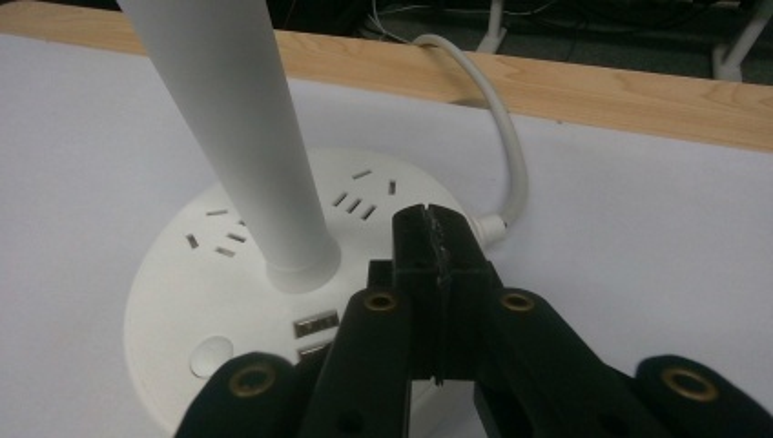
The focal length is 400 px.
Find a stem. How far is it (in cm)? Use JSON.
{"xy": [239, 137], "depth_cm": 8.1}
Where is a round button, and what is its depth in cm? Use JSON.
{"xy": [210, 354], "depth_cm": 11.3}
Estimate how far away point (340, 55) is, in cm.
31.8
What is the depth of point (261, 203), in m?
0.097
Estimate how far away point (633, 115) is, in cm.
24.7
